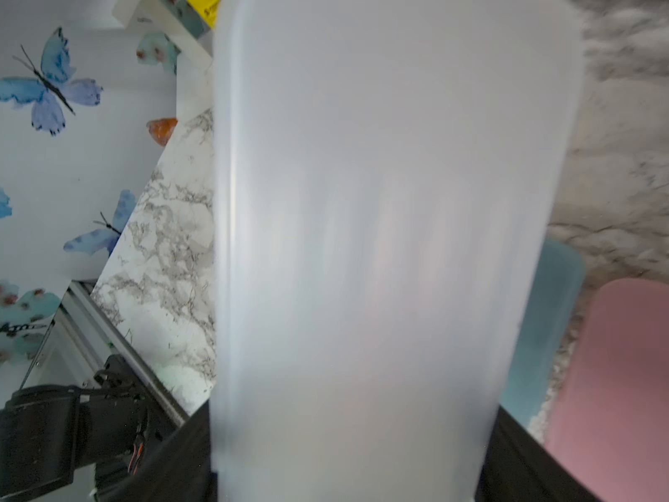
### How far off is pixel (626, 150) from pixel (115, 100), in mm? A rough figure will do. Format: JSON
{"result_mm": 692}

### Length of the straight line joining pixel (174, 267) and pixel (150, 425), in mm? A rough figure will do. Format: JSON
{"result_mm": 190}

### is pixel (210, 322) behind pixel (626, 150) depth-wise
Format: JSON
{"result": true}

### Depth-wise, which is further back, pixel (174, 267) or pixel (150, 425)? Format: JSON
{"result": "pixel (174, 267)"}

